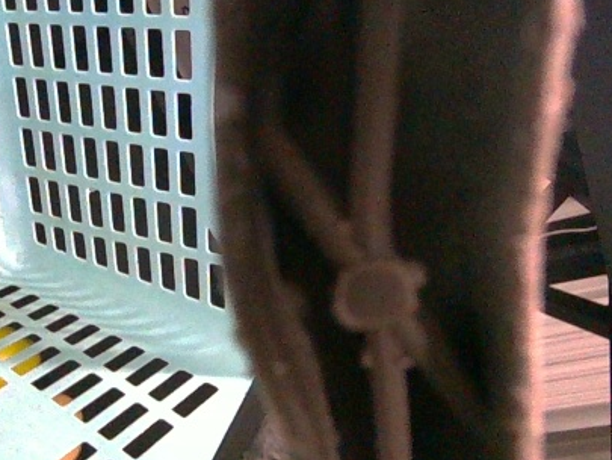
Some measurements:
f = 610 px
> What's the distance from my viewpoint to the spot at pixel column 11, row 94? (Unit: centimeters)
approximately 31.7 centimeters
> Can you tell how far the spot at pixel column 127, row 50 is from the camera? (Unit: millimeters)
approximately 278 millimeters
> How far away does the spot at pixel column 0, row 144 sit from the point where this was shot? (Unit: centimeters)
approximately 32.8 centimeters
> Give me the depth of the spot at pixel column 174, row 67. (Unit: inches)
approximately 10.5 inches
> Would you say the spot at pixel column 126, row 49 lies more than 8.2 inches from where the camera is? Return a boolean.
true
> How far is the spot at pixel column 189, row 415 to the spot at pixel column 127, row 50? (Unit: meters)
approximately 0.169 meters
